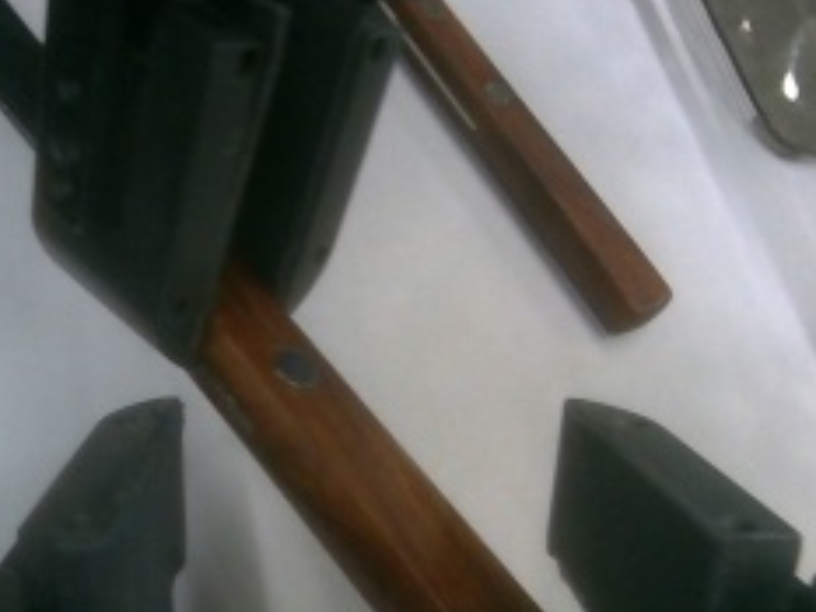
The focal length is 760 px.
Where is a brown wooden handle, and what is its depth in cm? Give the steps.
Location: (625, 288)
Endpoints: (494, 174), (547, 135)
Span in pixels = √((547 - 494)² + (174 - 135)²) = 66 px
True span ≈ 1.5 cm
Distance from the camera = focal length × true span / span in pixels = 760 × 1.5 / 66 = 17.3 cm
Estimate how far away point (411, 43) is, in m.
0.180
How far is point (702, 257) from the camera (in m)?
0.188
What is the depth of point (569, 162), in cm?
17.2
